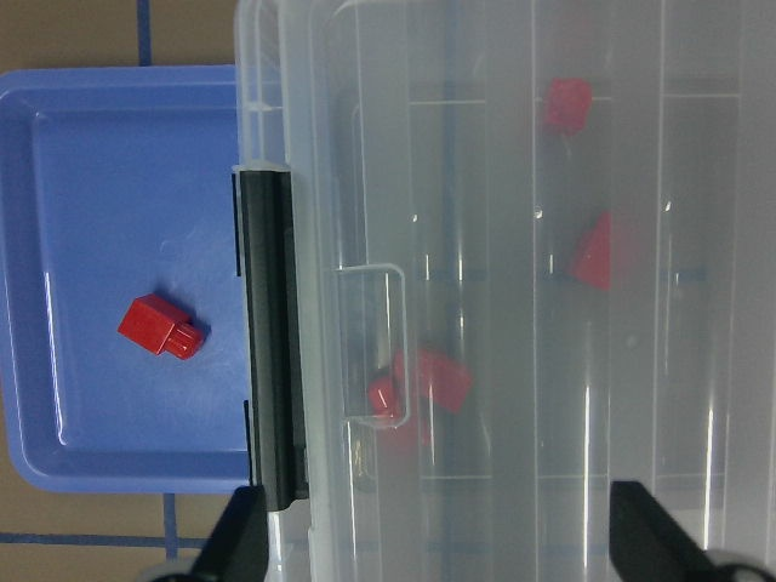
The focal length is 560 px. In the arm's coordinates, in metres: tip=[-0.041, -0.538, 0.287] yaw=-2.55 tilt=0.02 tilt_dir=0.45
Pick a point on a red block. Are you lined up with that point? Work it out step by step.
Red block: at (160, 327)
Where the gripper would land: (416, 325)
Offset right in the picture ≈ -0.194 m
Offset up in the picture ≈ 0.005 m
Picture right, in the arm's axes = (cos(yaw), sin(yaw)) = (cos(-2.55), sin(-2.55)) = (-0.830, -0.558)
Picture up, in the arm's axes = (-sin(yaw), cos(yaw)) = (0.558, -0.830)
Move = offset right · picture right + offset up · picture up = -0.194 · (-0.830, -0.558) + 0.005 · (0.558, -0.830) = (0.164, 0.104) m
New position = tip + move = (-0.041, -0.538) + (0.164, 0.104) = (0.123, -0.434) m
Distance to move = √(0.164² + 0.104²) = 0.194 m
Lined up (within 0.02 m)? 0.194 ≥ 0.02, so no
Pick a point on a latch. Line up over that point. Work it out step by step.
Latch: at (268, 352)
Where the gripper would land: (416, 325)
Offset right in the picture ≈ -0.057 m
Offset up in the picture ≈ 0.032 m (measured parallel to the ground, though from here the point appears below the landing spot)
Picture right, in the arm's axes = (cos(yaw), sin(yaw)) = (cos(-2.55), sin(-2.55)) = (-0.830, -0.558)
Picture up, in the arm's axes = (-sin(yaw), cos(yaw)) = (0.558, -0.830)
Move = offset right · picture right + offset up · picture up = -0.057 · (-0.830, -0.558) + 0.032 · (0.558, -0.830) = (0.065, 0.005) m
New position = tip + move = (-0.041, -0.538) + (0.065, 0.005) = (0.024, -0.533) m
Distance to move = √(0.065² + 0.005²) = 0.065 m
Already lined up (within 0.02 m)? 0.065 ≥ 0.02, so no
